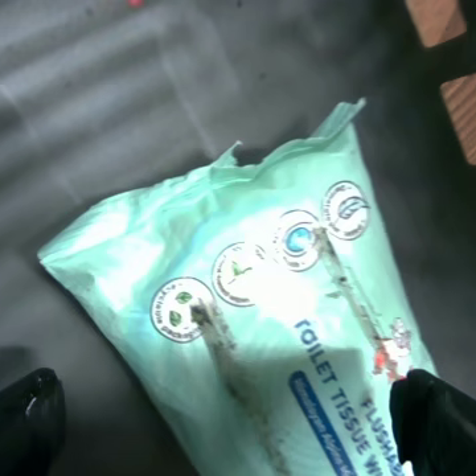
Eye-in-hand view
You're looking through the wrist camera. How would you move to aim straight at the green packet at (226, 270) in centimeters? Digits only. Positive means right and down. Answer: +0, -2
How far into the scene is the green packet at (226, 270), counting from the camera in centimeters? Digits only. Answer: 10
